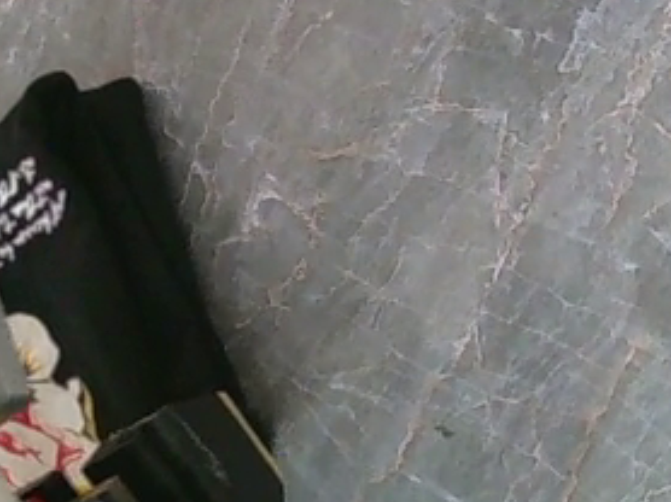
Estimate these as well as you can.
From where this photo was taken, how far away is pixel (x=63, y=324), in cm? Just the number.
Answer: 34.3
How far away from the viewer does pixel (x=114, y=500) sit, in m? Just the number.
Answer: 0.227
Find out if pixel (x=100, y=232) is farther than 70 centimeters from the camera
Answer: Nope.
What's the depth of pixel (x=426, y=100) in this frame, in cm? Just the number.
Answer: 31.1
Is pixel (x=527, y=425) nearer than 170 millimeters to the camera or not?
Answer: Nope.
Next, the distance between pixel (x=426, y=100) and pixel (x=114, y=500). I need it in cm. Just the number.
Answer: 16.1
